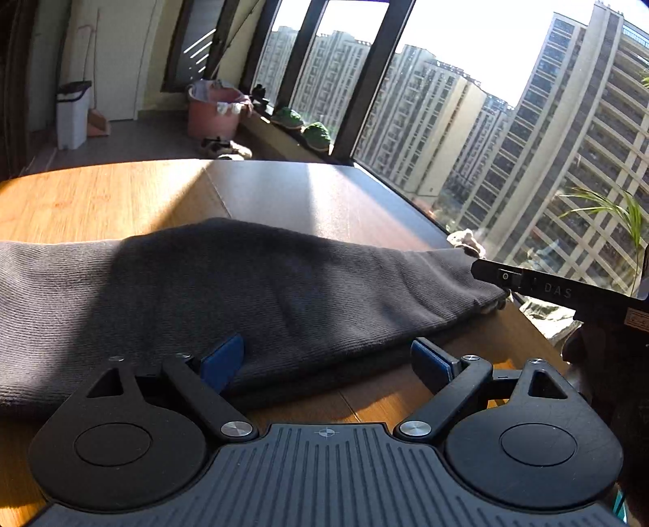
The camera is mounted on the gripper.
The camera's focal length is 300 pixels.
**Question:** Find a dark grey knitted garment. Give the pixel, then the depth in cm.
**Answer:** (251,292), 19.6 cm

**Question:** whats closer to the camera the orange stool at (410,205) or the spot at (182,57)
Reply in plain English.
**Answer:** No orange stool in view, so I can't say.

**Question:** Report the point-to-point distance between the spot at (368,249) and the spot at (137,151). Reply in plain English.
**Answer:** Roughly 180.8 cm.

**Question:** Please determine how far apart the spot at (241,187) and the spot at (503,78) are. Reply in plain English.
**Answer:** Straight line: 116.1 cm.

